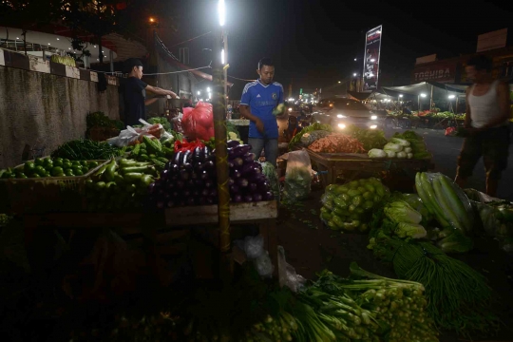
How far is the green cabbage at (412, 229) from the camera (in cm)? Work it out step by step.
Opposite edges: (394, 229), (426, 232)
Real size ≈ 37.1 cm
Size in the image = sqrt((426 - 394)^2 + (232 - 229)^2) = 32 px
Focal length ≈ 310 px
Depth = focal length * real size / size in the image = 310 * 37.1 / 32 = 359.4 cm
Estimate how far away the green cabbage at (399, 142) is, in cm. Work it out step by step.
Opposite edges: (392, 138), (410, 145)
Real size ≈ 37.7 cm
Size in the image = sqrt((410 - 392)^2 + (145 - 138)^2) = 19 px
Depth = focal length * real size / size in the image = 310 * 37.7 / 19 = 615.1 cm
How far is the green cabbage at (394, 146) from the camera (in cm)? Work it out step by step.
Opposite edges: (384, 145), (402, 148)
Real size ≈ 35.5 cm
Size in the image = sqrt((402 - 384)^2 + (148 - 145)^2) = 18 px
Depth = focal length * real size / size in the image = 310 * 35.5 / 18 = 611.4 cm
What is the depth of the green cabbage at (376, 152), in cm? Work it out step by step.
Opposite edges: (367, 154), (386, 154)
Real size ≈ 36.6 cm
Size in the image = 386 - 367 = 19 px
Depth = focal length * real size / size in the image = 310 * 36.6 / 19 = 597.2 cm
